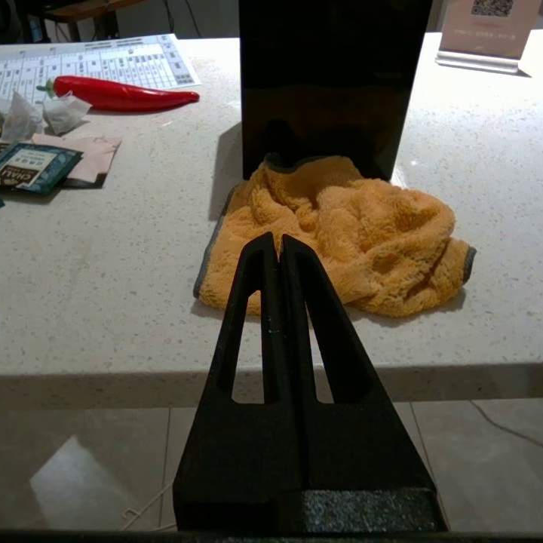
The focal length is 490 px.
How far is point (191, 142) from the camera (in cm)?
50.6
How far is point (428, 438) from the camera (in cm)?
119.0
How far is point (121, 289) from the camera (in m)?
0.350
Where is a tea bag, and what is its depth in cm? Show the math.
Location: (65, 112)
Endpoints: (46, 121), (86, 102)
Apparent span = sqrt((86 - 46)^2 + (121 - 102)^2) = 44 px
Real span: about 4.9 cm
Depth = focal length * real span / apparent span = 490 * 4.9 / 44 = 54.6 cm
